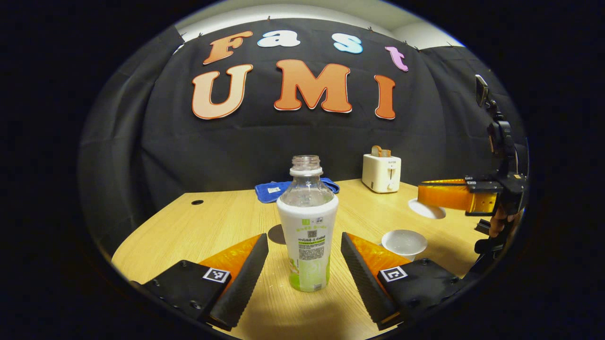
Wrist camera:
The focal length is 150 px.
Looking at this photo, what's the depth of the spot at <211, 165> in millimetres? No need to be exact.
Its depth is about 567 millimeters.
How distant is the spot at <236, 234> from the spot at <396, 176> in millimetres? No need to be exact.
About 607 millimeters.
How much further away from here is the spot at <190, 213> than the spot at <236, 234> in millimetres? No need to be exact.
The spot at <190, 213> is 78 millimeters farther back.
